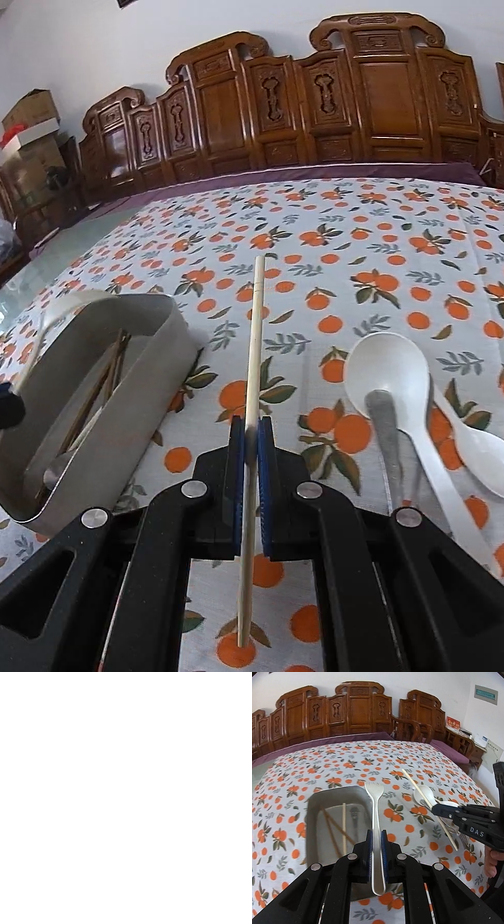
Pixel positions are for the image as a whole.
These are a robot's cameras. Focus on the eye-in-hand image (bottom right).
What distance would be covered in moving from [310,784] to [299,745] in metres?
0.948

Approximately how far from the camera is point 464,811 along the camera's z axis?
0.530 ft

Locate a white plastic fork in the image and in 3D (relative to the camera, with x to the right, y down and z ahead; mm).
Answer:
[375,807], at (-3, 12, 149)

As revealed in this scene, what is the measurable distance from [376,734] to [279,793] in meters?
1.066

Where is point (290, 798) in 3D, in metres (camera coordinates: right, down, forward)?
(-0.254, -0.001, 0.279)

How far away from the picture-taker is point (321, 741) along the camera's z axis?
0.945 meters

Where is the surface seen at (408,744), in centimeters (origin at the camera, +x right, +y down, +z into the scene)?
(18.7, -32.9, 66.0)

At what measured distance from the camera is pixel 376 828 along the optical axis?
5.08 inches

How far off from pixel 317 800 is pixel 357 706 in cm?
122.4

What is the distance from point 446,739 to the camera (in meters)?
1.288

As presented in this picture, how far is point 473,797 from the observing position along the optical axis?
357 millimetres

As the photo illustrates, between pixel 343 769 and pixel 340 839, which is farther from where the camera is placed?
pixel 343 769

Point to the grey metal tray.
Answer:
[310,827]

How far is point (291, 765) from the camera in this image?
414 mm

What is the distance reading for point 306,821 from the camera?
0.177 meters

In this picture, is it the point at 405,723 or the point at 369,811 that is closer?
the point at 369,811

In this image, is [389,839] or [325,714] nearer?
[389,839]

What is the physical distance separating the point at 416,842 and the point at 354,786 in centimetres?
17.5

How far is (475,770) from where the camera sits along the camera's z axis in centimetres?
133.1
